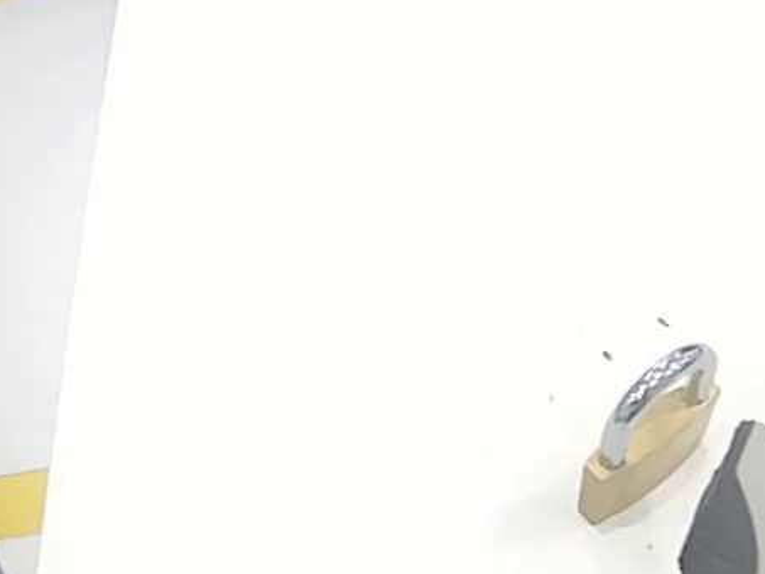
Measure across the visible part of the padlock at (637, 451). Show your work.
Physical span ≈ 5.9 cm
Edge pixels: (586, 520), (713, 350)
Apparent span = sqrt((713 - 586)^2 + (520 - 350)^2) = 212 px
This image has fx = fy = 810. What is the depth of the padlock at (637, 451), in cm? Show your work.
Distance from the camera = focal length * physical span / apparent span = 810 * 5.9 / 212 = 22.5 cm
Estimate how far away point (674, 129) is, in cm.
31.6
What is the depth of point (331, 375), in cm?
29.0
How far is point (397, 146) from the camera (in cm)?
34.4
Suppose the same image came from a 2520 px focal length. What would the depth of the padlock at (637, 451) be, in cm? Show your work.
Distance from the camera = focal length * physical span / apparent span = 2520 * 5.9 / 212 = 70.1 cm
